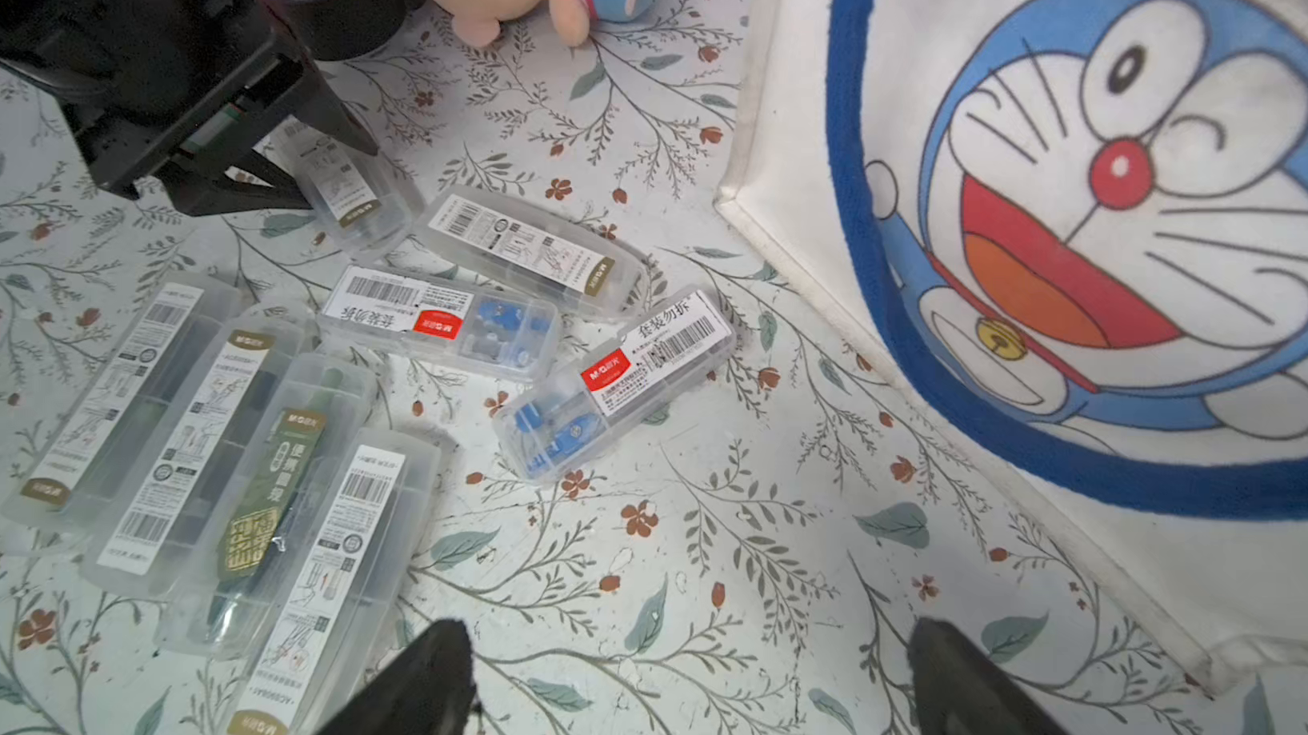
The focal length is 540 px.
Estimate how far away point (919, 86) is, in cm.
19.0
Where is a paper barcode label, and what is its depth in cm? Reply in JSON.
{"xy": [685, 330], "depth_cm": 28.3}
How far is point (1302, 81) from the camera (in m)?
0.104
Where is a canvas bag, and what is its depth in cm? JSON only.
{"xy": [1101, 161], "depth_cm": 14.5}
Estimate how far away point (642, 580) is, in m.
0.250
